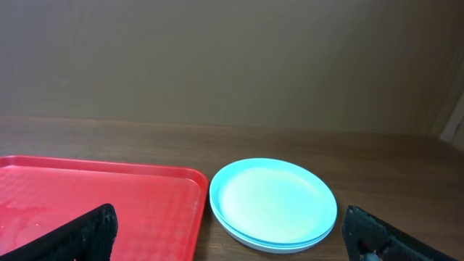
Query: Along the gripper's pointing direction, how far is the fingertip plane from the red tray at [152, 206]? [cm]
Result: Something like 20.0cm.
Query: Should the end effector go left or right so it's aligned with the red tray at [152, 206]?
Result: Left, I think.
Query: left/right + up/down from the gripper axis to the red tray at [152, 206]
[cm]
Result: It's 11.8cm left and 18.1cm down in the gripper's frame.
